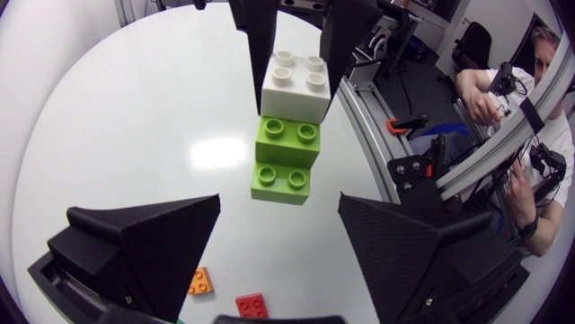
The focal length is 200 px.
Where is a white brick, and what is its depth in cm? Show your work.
Location: (296, 97)
Edges: (264, 82), (329, 92)
Apparent size = √((329 - 264)² + (92 - 82)²) = 66 px
Real size ≈ 3.0 cm
Depth = focal length × real size / apparent size = 200 × 3.0 / 66 = 9.1 cm
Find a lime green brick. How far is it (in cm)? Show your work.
Location: (280, 183)
Edges: (251, 179), (309, 187)
Apparent size = √((309 - 251)² + (187 - 179)²) = 59 px
Real size ≈ 3.2 cm
Depth = focal length × real size / apparent size = 200 × 3.2 / 59 = 10.8 cm
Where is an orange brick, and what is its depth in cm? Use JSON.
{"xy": [200, 286], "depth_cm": 18.3}
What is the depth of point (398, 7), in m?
0.107
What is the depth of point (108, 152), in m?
0.271
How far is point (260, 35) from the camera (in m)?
0.098
